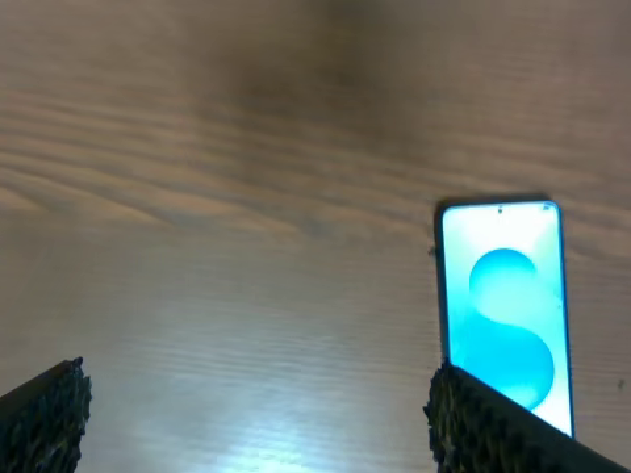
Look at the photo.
left shift needed to align gripper with the phone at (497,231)? no
Is the phone still farther away than 0.3 meters along the line the tool tip is pointing? no
